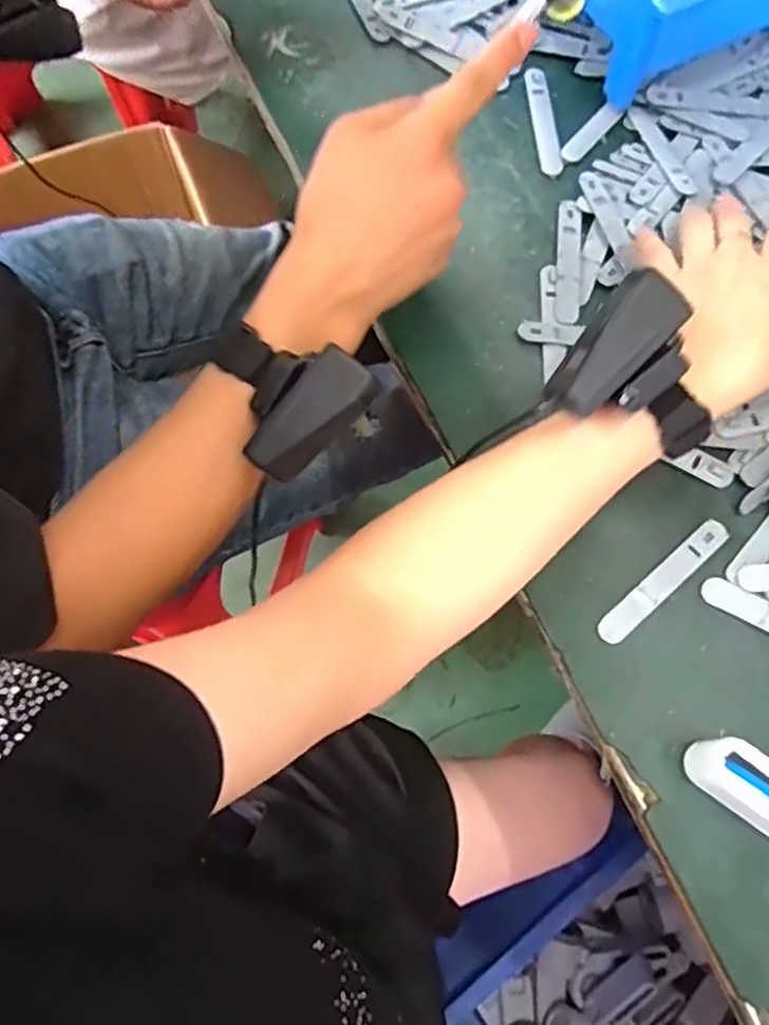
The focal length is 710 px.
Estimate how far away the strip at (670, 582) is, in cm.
39.1
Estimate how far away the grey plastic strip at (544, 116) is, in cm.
50.1
